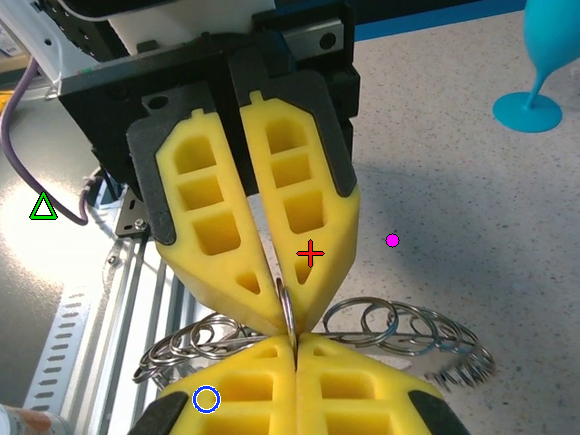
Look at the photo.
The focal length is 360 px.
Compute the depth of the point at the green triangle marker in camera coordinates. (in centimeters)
Roughly 47.8 cm.
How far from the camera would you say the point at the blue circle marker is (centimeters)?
6.2 cm or so.
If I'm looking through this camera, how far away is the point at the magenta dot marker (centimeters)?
Roughly 35.8 cm.
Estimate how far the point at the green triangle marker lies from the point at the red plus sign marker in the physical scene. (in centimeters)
52.0 cm
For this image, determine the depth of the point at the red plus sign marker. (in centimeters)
8.9 cm from the camera.
